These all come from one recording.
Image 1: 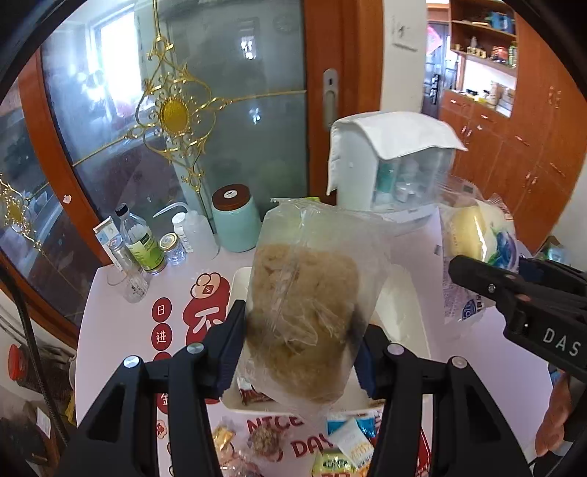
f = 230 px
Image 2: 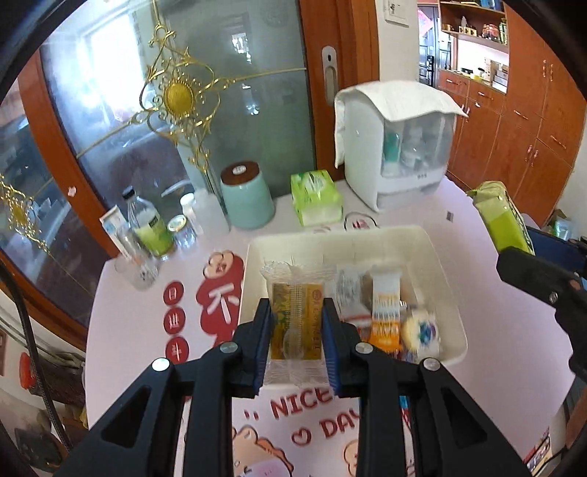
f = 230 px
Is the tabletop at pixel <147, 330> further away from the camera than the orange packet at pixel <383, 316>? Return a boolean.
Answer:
True
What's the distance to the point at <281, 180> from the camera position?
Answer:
24.4 in.
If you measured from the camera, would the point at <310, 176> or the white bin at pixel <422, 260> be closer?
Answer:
The white bin at pixel <422, 260>.
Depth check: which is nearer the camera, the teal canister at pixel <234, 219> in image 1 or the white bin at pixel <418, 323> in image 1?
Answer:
The white bin.
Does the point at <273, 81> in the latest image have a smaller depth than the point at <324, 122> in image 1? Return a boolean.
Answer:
True
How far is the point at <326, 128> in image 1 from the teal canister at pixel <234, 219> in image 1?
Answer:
12.3 in.
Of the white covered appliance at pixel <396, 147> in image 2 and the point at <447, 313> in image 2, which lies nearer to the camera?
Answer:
The point at <447, 313> in image 2.
